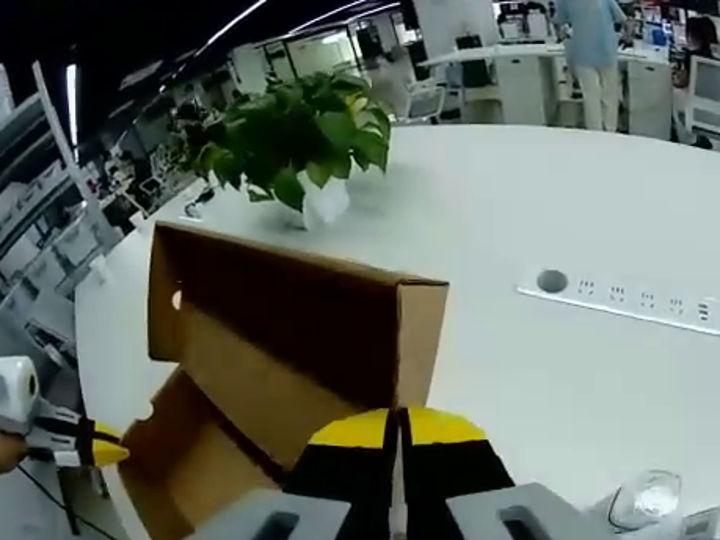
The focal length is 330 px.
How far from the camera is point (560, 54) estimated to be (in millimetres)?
1947

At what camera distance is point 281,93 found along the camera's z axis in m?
0.465

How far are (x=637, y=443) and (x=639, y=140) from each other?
0.728 meters

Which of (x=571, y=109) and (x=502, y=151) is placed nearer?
(x=502, y=151)

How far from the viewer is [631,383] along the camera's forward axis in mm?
224

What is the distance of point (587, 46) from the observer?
1469 millimetres

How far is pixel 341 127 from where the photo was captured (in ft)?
1.597

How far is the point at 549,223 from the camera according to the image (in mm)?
437

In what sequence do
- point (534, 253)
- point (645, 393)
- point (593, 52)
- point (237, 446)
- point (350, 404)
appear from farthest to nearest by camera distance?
point (593, 52)
point (534, 253)
point (237, 446)
point (645, 393)
point (350, 404)

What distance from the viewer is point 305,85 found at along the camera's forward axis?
0.502 meters

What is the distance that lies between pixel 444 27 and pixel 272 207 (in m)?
5.138

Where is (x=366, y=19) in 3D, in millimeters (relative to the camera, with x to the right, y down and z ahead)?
(-25, -4450, 4673)

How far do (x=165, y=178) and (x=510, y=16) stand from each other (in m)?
6.437

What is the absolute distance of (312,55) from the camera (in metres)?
5.124

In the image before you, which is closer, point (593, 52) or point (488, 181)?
point (488, 181)

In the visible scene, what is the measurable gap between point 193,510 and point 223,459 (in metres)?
0.080

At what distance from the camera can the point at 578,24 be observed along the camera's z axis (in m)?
1.413

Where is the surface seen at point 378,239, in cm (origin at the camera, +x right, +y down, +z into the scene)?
(3.1, -5.1, 55.1)

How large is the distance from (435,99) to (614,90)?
4.959 ft

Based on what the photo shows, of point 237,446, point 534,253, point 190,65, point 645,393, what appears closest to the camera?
point 645,393

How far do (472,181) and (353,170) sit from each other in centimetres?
34.3

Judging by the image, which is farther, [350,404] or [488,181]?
[488,181]

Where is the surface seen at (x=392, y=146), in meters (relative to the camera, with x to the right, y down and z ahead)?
(0.088, -0.348, 0.887)
